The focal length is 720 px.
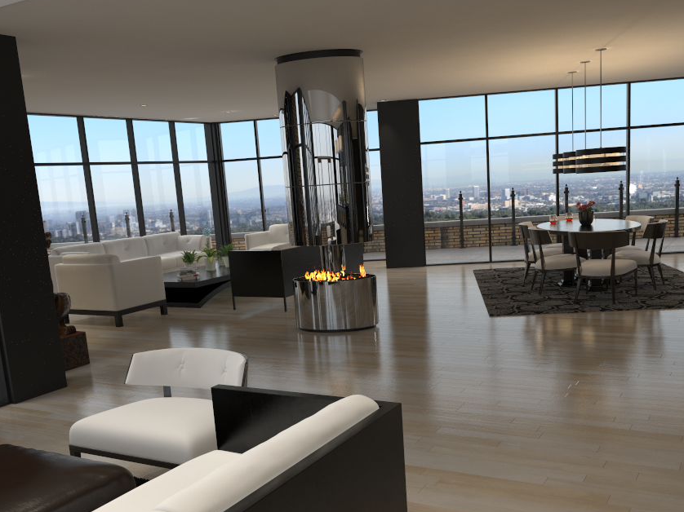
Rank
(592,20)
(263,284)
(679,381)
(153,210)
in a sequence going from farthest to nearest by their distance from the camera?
(153,210)
(263,284)
(592,20)
(679,381)

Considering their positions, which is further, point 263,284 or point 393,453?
point 263,284

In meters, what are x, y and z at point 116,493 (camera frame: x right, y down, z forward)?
(-0.89, 0.94, 2.78)

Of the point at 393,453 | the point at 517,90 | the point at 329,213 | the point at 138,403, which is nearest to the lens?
the point at 393,453

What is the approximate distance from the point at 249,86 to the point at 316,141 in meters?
2.42

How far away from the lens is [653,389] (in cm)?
475

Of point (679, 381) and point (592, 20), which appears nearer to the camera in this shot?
point (679, 381)

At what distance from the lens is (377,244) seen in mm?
13568

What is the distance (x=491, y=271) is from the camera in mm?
10851

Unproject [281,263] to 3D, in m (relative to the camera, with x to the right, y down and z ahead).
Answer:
(-0.73, 0.10, 8.67)

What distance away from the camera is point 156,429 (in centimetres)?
329

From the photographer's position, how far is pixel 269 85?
30.1 ft

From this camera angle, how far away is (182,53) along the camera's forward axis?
672 cm

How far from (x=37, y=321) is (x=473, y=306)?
15.3 ft

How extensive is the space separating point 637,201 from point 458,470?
9.27 meters

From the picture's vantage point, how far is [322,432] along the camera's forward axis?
210 cm

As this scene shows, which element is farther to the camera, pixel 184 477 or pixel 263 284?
pixel 263 284

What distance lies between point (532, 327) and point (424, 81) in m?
4.22

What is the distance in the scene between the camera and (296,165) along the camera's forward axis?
7233 millimetres

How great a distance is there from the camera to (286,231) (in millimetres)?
12403

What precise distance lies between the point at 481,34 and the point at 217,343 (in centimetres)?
385

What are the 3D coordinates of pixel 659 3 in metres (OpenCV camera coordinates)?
(2.55, -2.02, 5.96)

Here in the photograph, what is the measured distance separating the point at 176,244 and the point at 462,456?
9.24 metres
